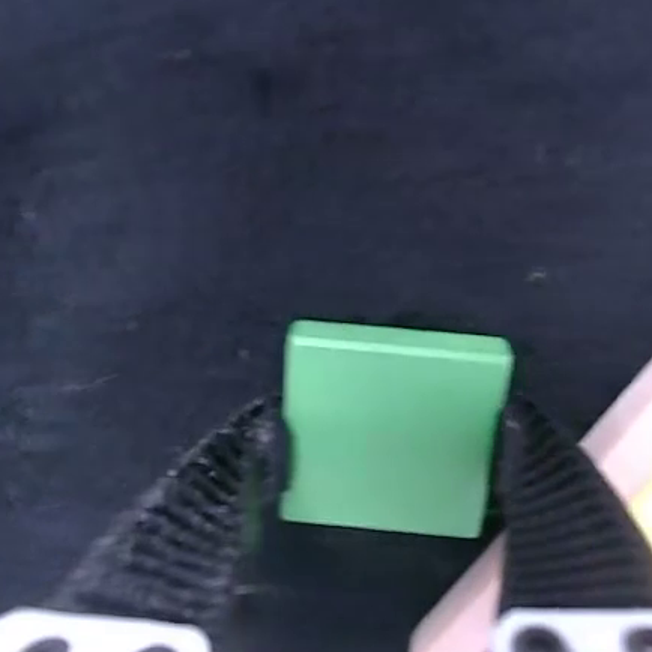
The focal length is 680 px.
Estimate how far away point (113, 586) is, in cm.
8.6
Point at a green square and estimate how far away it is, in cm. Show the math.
Position in the image: (392, 409)
Opposite edges: (285, 420), (493, 438)
Apparent size = sqrt((493 - 285)**2 + (438 - 420)**2) = 209 px
Physical size ~ 3.5 cm
Depth = focal length * physical size / apparent size = 680 * 3.5 / 209 = 11.4 cm
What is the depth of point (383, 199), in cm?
11.1
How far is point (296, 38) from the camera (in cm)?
10.3
